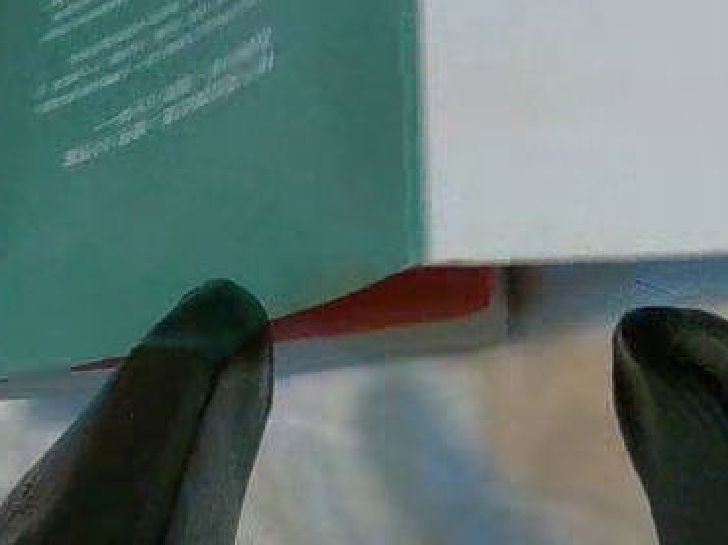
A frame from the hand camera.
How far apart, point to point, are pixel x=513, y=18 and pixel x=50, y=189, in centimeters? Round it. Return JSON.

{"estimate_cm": 12}

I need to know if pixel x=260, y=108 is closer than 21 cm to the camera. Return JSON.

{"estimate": true}

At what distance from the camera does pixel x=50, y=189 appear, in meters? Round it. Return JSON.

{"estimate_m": 0.18}

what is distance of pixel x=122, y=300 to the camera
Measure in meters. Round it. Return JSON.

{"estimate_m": 0.16}

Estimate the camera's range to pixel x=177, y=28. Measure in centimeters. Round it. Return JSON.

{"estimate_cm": 16}

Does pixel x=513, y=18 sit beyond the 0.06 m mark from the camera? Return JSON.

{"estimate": true}

